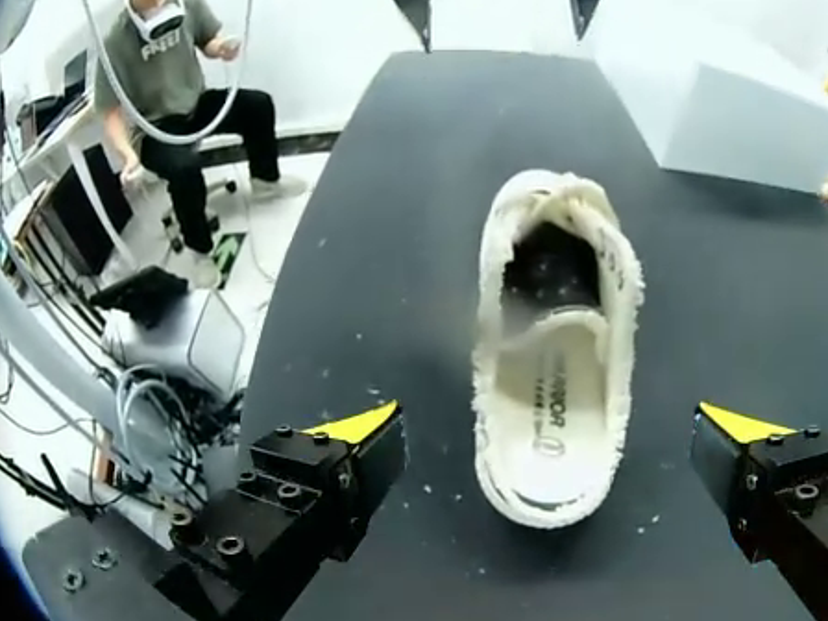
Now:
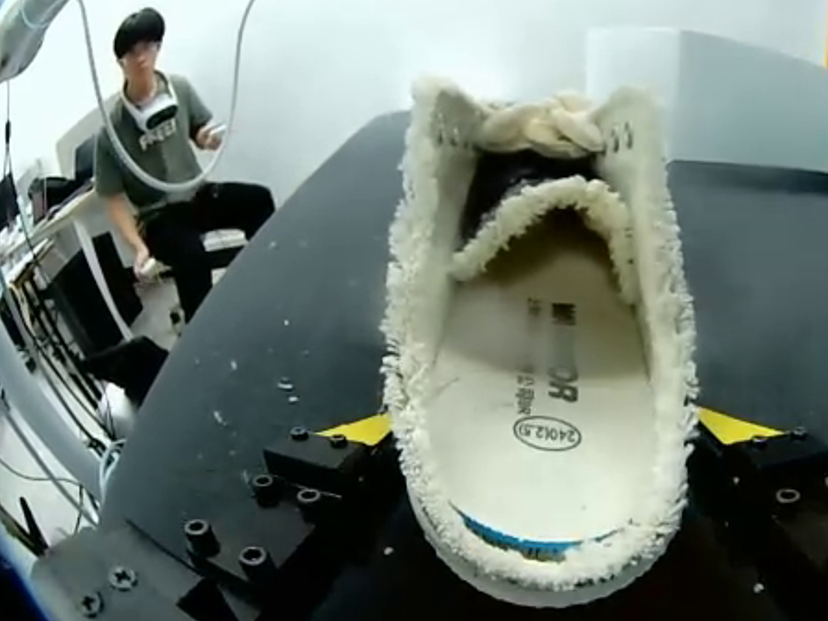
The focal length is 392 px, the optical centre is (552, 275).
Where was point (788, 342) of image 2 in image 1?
[704, 378]
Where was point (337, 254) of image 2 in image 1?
[387, 261]
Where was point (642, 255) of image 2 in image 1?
[610, 363]
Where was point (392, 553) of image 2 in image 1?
[463, 494]
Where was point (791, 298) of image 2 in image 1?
[720, 339]
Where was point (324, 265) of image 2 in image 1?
[378, 272]
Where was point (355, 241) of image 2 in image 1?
[400, 248]
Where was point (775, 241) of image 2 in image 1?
[727, 278]
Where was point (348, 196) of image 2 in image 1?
[382, 186]
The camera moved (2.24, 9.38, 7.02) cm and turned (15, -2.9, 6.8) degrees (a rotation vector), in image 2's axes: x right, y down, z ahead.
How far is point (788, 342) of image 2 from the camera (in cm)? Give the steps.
Match in image 1: (704, 378)
Lens distortion: too large to triangulate
Depth by eye ≈ 16.2 cm
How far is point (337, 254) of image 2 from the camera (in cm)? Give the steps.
Match in image 1: (387, 261)
Lens distortion: too large to triangulate
Depth by eye ≈ 22.0 cm
